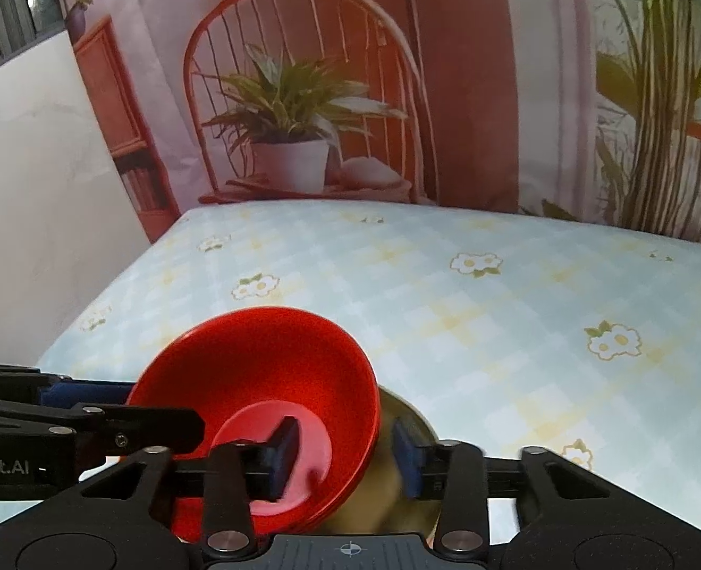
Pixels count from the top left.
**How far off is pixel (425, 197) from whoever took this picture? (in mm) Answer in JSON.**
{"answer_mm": 552}

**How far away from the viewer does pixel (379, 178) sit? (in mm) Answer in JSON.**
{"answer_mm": 561}

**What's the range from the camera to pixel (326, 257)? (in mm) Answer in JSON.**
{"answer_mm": 397}

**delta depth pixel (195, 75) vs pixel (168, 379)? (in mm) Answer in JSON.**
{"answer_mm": 403}

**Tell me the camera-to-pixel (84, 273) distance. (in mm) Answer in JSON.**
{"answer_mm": 956}

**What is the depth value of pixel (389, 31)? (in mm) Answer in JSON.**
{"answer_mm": 415}

